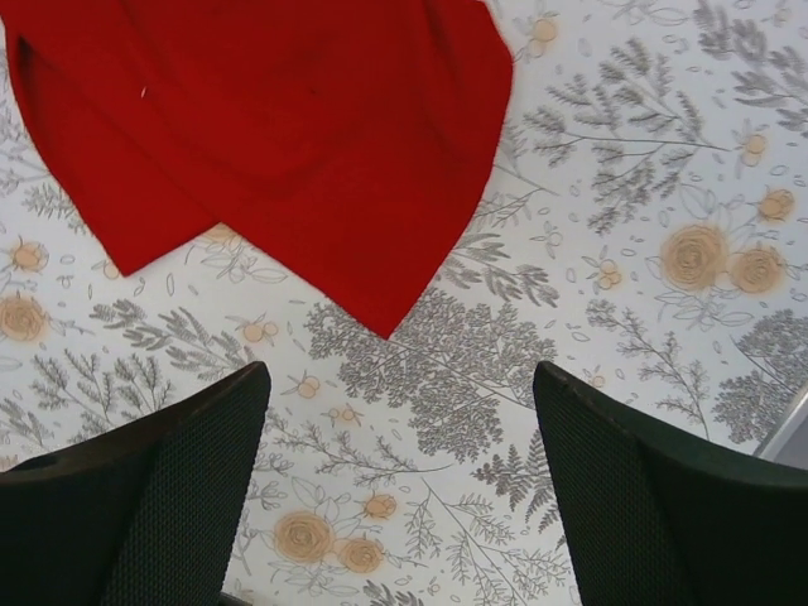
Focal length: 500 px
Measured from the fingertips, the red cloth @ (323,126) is 17.7 cm away.
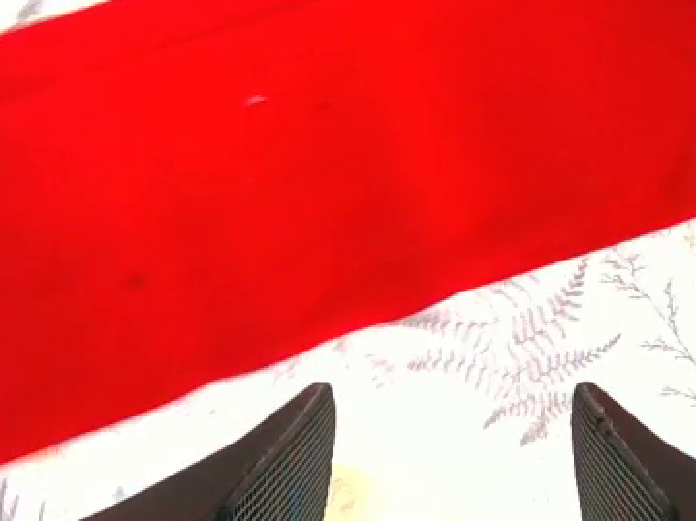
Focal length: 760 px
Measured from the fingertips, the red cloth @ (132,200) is 23.0 cm away.
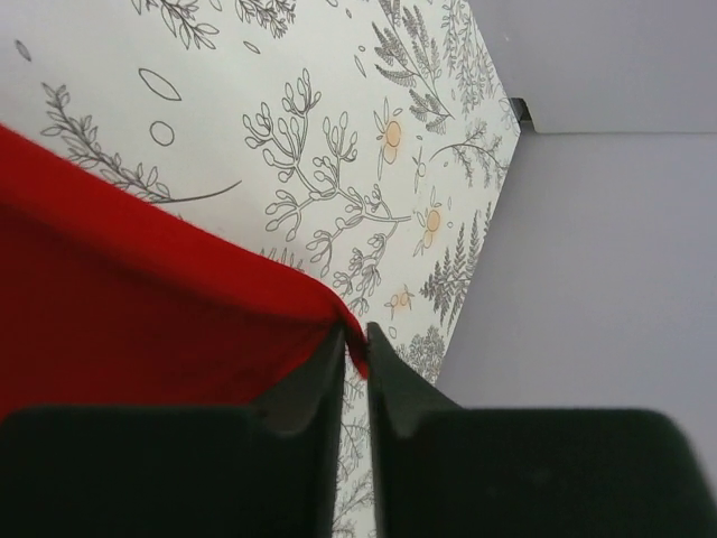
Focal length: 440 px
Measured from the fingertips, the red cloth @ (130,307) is 7.0 cm away.
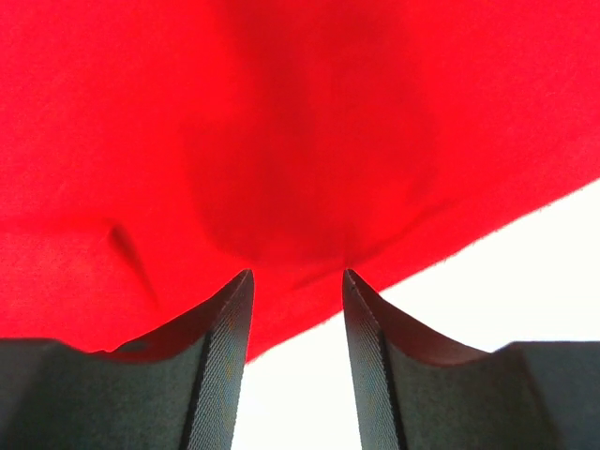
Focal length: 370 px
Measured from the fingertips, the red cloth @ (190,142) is 6.5 cm away.
